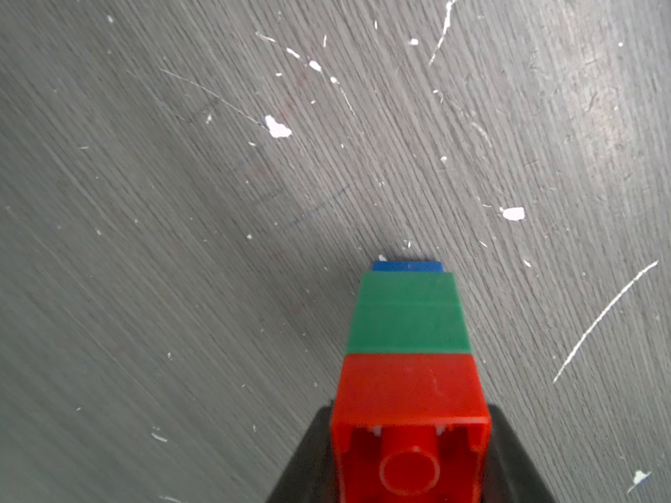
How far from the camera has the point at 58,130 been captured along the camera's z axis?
172 millimetres

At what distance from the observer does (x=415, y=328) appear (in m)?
0.105

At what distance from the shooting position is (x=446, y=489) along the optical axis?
0.078 meters

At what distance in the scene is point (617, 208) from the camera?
140mm

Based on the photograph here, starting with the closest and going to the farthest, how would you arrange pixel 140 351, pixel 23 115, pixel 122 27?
1. pixel 122 27
2. pixel 23 115
3. pixel 140 351

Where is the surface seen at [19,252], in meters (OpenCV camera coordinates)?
(-0.144, -0.001, 0.203)

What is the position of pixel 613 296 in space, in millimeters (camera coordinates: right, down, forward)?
(132, 20, 158)

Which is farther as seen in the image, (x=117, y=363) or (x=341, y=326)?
(x=117, y=363)

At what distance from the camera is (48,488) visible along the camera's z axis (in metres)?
0.281

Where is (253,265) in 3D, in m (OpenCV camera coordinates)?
(-0.036, 0.005, 0.184)

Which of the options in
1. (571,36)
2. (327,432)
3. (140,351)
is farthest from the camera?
(140,351)

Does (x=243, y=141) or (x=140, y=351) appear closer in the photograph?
(x=243, y=141)

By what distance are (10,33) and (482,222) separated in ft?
0.647

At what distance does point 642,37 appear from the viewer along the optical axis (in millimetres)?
113

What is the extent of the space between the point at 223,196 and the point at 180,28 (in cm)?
6.2

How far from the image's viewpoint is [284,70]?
143 millimetres

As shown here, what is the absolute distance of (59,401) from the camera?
0.244 metres

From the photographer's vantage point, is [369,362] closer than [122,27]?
Yes

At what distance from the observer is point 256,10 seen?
0.447 feet

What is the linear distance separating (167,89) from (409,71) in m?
0.096

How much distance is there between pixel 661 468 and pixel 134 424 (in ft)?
1.012

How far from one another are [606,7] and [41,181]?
239 mm

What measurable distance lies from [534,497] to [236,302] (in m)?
0.158
